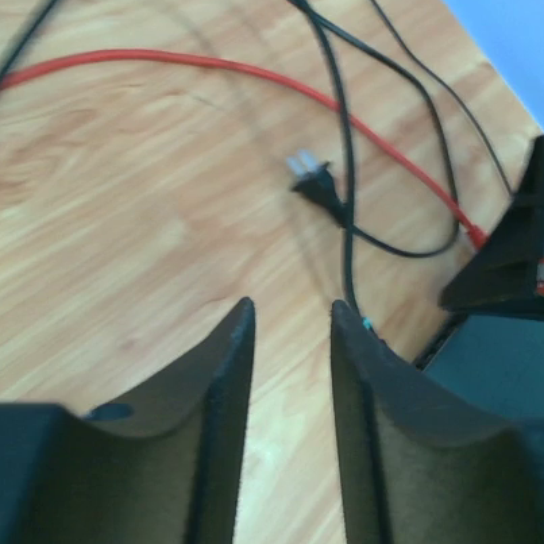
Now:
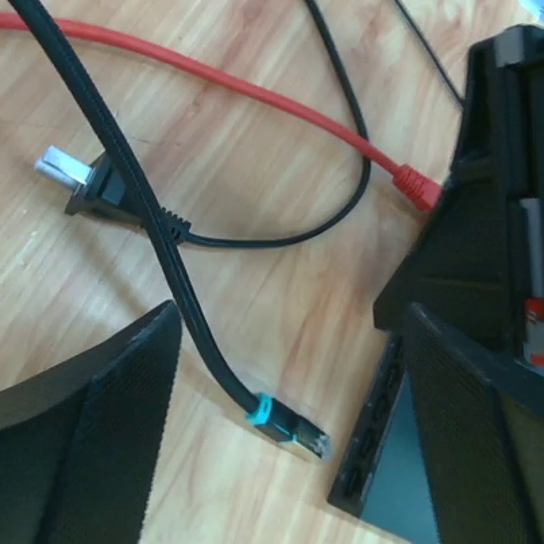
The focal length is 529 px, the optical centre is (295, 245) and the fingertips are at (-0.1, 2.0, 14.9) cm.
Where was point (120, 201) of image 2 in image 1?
[326, 188]
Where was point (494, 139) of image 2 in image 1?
[536, 185]
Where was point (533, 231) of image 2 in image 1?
out of view
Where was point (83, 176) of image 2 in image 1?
[312, 168]
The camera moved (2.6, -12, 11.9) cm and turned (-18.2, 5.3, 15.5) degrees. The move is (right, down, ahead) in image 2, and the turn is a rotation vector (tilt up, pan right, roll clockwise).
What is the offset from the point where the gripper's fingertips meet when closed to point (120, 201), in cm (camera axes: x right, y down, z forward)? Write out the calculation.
In image 1: (326, 188)
Lens distortion: small
Corrected for the turn = (326, 188) rotated by (18.2, -5.3, -15.5) degrees = (236, 8)
Shift in y = 8 - 201 = -193 px
Pixels from centre = 8 - 245 = -237 px
Depth = (focal length * move down - pixels from centre * move ahead) / shift = (529 * (-12) - (-237) * 11.9) / (-193) = (-6348 - (-2820.3)) / (-193) = -3527.7 / (-193) = 18.3 cm
Right of the camera = (x - centre x) * depth / focal length = (120 - 295) * 18.3 / 529 = -6.1 cm
Down from the camera = (y - centre y) * depth / focal length = (201 - 245) * 18.3 / 529 = -1.5 cm
Offset = (right, down, depth) - fingertips = (-6.1, -1.5, 18.3) - (-0.1, 2.0, 14.9) = (-6.0, -3.5, 3.4) cm
Between the fingers? no
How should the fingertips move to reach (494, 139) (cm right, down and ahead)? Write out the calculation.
In image 1: (536, 185)
Lens distortion: small
Corrected for the turn = (536, 185) rotated by (18.2, -5.3, -15.5) degrees = (452, -54)
Shift in y = -54 - 139 = -193 px
Pixels from centre = -54 - 245 = -299 px
Depth = (focal length * move down - pixels from centre * move ahead) / shift = (529 * (-12) - (-299) * 11.9) / (-193) = (-6348 - (-3558.1)) / (-193) = -2789.9 / (-193) = 14.5 cm
Right of the camera = (x - centre x) * depth / focal length = (494 - 295) * 14.5 / 529 = 5.5 cm
Down from the camera = (y - centre y) * depth / focal length = (139 - 245) * 14.5 / 529 = -2.9 cm
Offset = (right, down, depth) - fingertips = (5.5, -2.9, 14.5) - (-0.1, 2.0, 14.9) = (5.6, -4.9, -0.4) cm
Between the fingers? no
